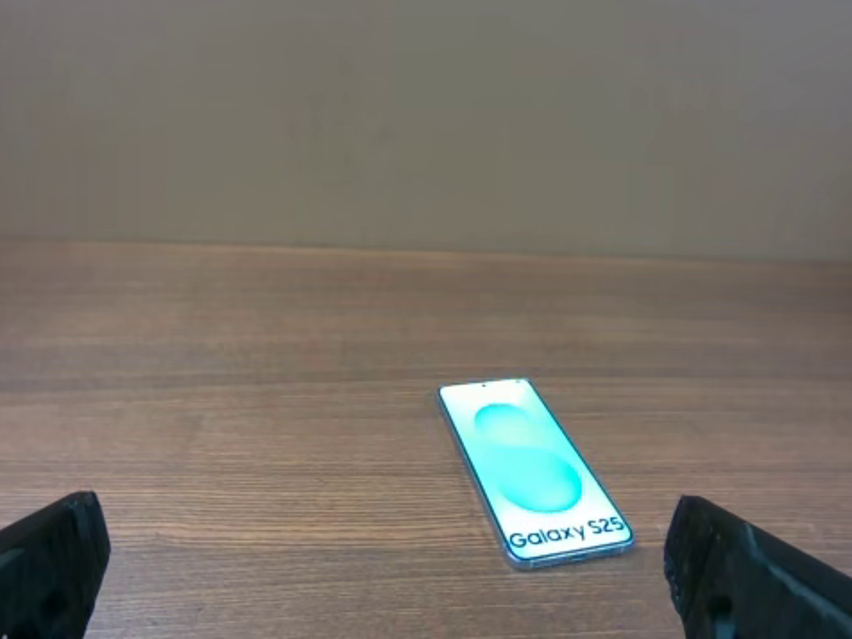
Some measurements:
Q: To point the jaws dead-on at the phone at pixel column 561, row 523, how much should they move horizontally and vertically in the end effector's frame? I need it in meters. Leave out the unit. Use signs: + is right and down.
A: [+0.088, +0.161]
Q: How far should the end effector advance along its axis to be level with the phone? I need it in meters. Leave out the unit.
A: 0.158
